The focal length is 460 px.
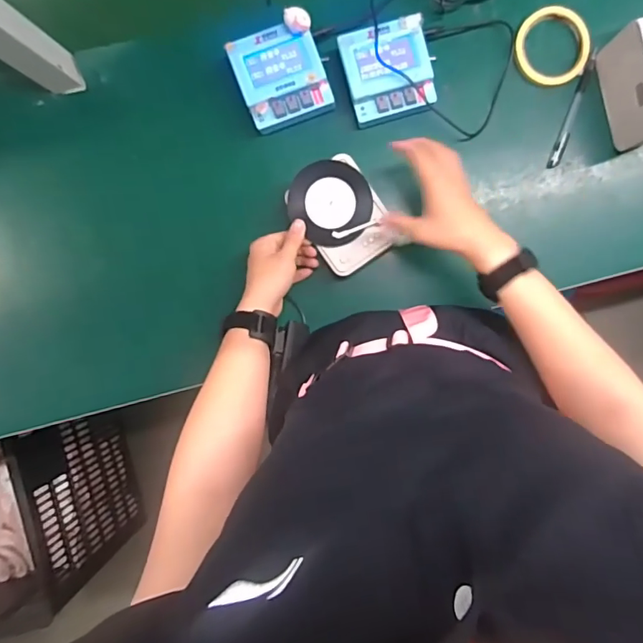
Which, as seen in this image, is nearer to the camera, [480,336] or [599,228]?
[480,336]

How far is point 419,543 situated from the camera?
21.5 cm

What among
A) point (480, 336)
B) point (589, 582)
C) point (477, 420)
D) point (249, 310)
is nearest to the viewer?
point (589, 582)

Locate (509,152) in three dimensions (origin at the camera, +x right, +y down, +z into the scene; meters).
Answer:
(0.249, -0.221, 0.573)

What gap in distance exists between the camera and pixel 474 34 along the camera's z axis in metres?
0.552

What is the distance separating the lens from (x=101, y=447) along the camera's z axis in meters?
1.370

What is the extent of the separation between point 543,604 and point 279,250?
17.88 inches

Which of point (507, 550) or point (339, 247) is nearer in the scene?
point (507, 550)

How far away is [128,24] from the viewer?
85.4 cm

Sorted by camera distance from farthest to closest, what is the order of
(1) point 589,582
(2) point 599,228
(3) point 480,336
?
1. (2) point 599,228
2. (3) point 480,336
3. (1) point 589,582

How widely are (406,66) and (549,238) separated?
0.293 meters

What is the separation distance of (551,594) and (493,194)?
505 millimetres

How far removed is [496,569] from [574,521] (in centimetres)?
5.4

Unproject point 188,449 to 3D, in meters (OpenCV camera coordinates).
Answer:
(-0.111, 0.111, 0.426)

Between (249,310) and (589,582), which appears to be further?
(249,310)

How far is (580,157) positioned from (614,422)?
37.5 cm

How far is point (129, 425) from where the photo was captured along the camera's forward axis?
1.420 meters

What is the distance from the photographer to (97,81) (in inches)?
24.92

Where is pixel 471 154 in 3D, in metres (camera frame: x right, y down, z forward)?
(0.201, -0.220, 0.583)

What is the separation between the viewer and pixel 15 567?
1.285 meters

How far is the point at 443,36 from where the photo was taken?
557 millimetres

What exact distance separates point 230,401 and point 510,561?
0.309 m

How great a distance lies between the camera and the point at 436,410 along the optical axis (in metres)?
0.302
